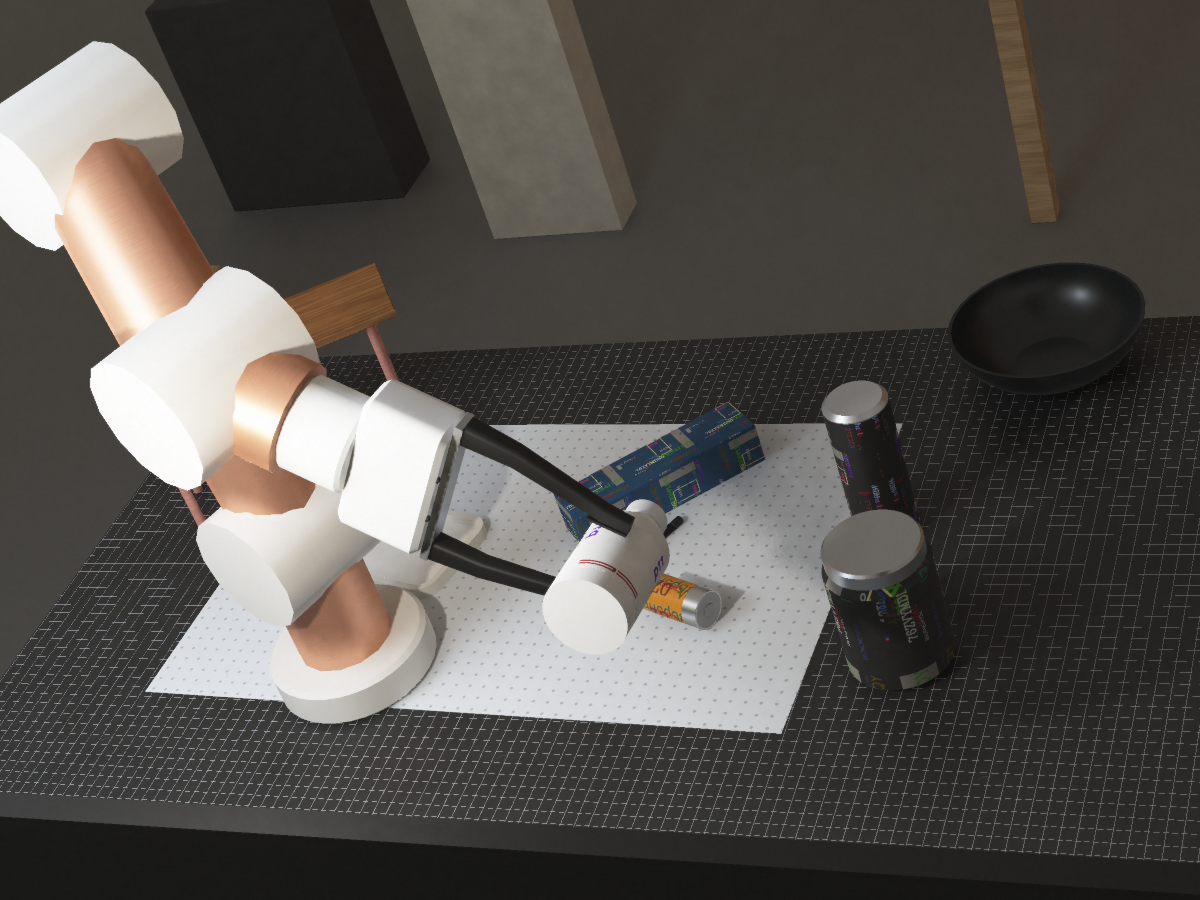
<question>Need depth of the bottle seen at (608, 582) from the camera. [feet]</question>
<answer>About 4.3 ft.</answer>
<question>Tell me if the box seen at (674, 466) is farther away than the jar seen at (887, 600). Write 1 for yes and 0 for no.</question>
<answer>1</answer>
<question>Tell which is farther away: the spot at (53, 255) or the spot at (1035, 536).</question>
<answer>The spot at (53, 255).</answer>
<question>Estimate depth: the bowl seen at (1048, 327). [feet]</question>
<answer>About 6.1 ft.</answer>
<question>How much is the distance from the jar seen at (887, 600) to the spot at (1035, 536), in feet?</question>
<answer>About 0.7 ft.</answer>
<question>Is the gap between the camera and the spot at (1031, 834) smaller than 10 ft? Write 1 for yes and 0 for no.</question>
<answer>1</answer>
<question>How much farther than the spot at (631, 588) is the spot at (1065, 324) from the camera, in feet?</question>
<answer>About 1.7 ft.</answer>
